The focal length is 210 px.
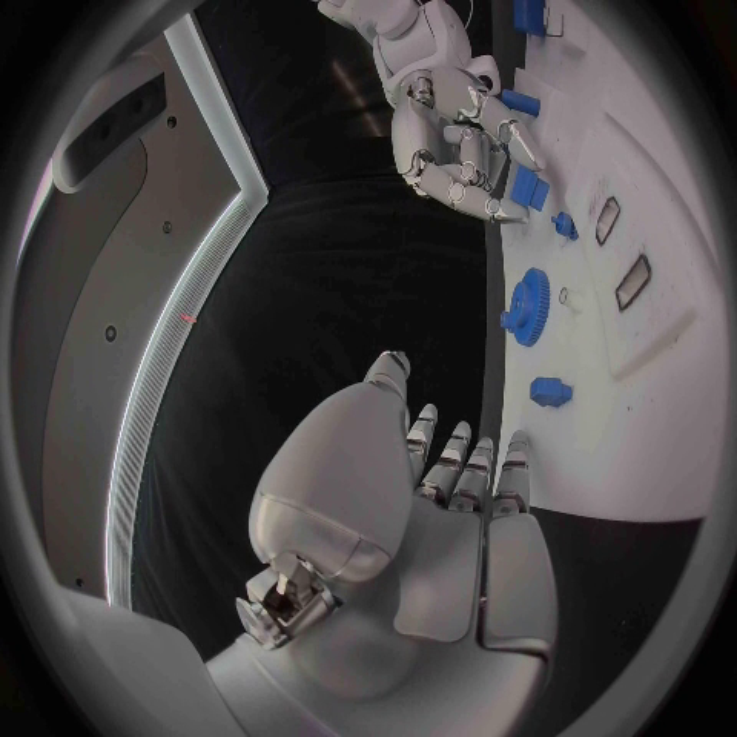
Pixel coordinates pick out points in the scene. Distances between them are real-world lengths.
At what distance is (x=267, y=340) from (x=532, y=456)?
0.865 meters

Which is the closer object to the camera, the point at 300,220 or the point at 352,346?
the point at 352,346

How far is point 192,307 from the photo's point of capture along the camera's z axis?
983mm

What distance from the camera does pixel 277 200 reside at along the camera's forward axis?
4.203 feet

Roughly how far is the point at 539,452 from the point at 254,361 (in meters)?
0.878

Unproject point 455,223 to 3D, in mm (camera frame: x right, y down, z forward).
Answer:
(351, -498, 768)

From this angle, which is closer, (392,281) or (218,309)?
(392,281)

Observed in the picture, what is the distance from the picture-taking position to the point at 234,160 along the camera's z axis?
1006 millimetres

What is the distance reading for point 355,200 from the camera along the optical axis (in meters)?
0.999

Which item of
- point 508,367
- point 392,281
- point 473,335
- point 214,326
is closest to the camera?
point 508,367

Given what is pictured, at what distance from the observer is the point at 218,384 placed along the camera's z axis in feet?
2.545

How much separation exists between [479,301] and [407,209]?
1.734 ft

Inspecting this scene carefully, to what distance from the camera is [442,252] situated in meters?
0.719

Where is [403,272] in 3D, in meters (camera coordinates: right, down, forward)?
(0.112, -0.284, 0.727)

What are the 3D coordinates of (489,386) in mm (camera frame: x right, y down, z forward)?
(151, 16, 247)

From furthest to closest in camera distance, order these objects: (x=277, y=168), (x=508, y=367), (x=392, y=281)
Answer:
(x=277, y=168) > (x=392, y=281) > (x=508, y=367)

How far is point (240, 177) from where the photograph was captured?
108.4 centimetres

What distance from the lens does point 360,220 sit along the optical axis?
91.5 centimetres

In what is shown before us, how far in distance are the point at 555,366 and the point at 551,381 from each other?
27 mm

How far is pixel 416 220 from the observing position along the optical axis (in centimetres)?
82.3

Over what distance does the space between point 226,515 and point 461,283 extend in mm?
1049

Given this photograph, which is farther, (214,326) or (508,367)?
(214,326)

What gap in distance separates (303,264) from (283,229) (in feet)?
1.282
